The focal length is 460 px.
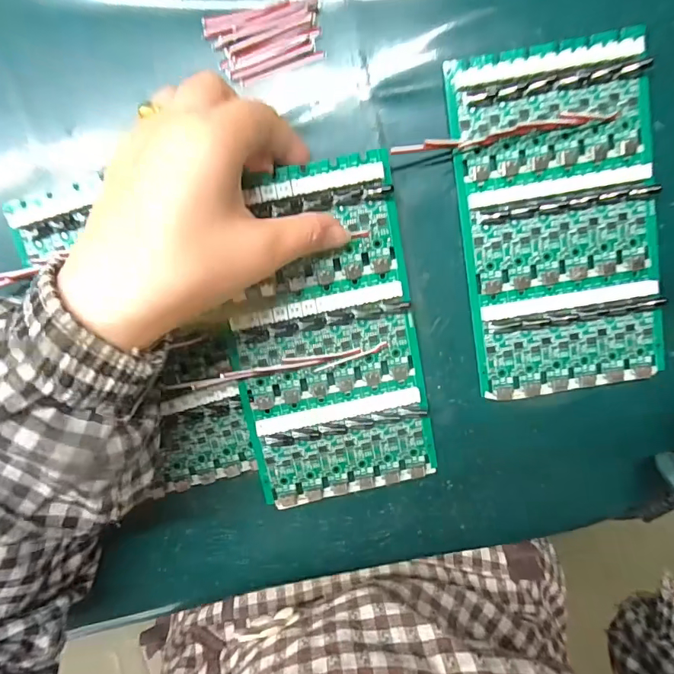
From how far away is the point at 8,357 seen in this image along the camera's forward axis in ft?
0.536

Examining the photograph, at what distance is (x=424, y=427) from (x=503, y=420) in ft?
0.154

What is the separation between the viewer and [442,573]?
12.27 inches

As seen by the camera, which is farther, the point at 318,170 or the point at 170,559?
the point at 170,559

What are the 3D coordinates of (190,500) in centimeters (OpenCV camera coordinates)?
(-9.2, 10.2, 28.2)

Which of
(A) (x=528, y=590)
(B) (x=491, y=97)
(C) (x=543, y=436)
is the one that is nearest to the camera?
(B) (x=491, y=97)

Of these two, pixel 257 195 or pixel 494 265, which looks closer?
pixel 257 195

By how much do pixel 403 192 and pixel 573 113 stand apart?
0.099 metres

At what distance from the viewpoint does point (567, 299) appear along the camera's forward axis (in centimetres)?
26.5

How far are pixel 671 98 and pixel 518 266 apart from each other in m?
0.119

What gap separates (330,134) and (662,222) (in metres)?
0.195

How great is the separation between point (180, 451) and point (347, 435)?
10.2cm

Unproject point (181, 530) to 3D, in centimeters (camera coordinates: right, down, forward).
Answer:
(-9.8, 12.3, 28.6)

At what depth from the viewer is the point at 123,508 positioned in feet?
0.669

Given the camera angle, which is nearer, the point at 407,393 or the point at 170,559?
the point at 407,393

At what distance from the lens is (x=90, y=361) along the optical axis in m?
0.161

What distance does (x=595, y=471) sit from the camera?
28.1 cm

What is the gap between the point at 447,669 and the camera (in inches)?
8.25

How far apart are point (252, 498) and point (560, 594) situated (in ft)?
0.862

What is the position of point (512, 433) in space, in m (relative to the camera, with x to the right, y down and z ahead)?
(0.105, 0.058, 0.278)

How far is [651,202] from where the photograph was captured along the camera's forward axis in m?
0.259

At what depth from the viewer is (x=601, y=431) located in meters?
0.279

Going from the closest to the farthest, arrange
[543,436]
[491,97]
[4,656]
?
1. [4,656]
2. [491,97]
3. [543,436]
